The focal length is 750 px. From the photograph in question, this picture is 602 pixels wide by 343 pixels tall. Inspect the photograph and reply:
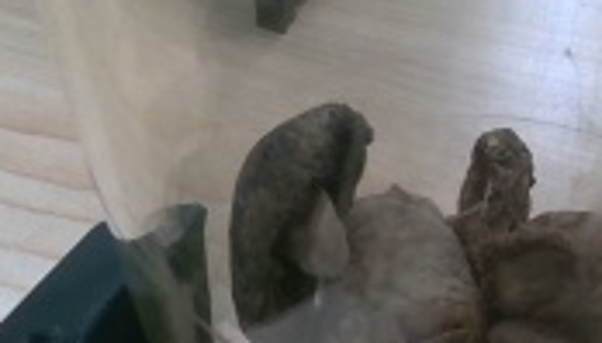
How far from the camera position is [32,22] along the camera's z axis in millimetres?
218

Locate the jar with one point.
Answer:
(454,306)

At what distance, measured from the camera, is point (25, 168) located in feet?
0.583

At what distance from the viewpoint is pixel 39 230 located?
0.164m

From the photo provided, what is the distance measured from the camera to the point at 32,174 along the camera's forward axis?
17.6cm
